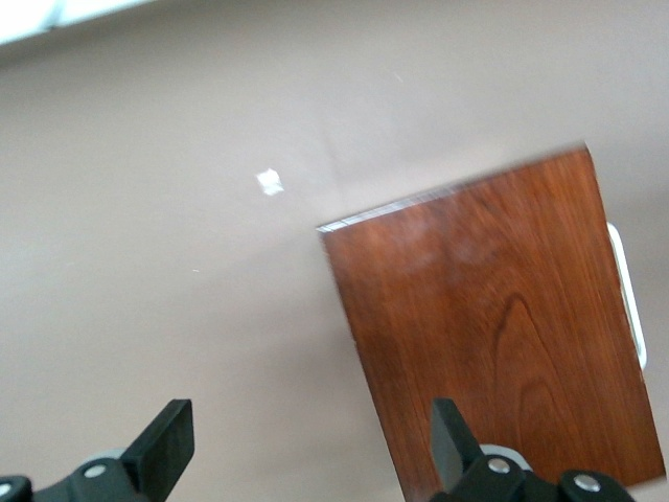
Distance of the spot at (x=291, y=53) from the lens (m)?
Approx. 0.551 m

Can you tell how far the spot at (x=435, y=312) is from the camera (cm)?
Approx. 37.7 cm

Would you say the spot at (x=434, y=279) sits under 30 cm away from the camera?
No

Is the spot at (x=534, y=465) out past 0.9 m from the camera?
No

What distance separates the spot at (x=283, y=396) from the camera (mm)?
Approx. 607 mm

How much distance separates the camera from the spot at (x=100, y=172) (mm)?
Approx. 568 mm

